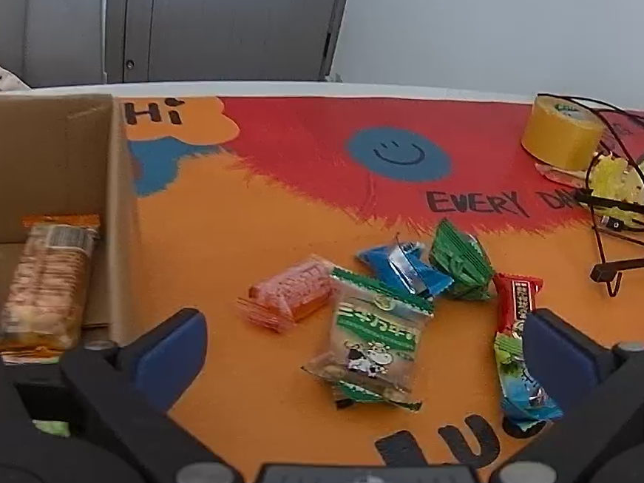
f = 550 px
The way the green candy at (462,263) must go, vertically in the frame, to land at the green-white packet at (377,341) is down.
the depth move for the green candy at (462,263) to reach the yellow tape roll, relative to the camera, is farther
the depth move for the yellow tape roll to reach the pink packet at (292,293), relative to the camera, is closer
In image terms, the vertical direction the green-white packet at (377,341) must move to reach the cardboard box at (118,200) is up.
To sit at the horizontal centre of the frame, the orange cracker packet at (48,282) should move right.
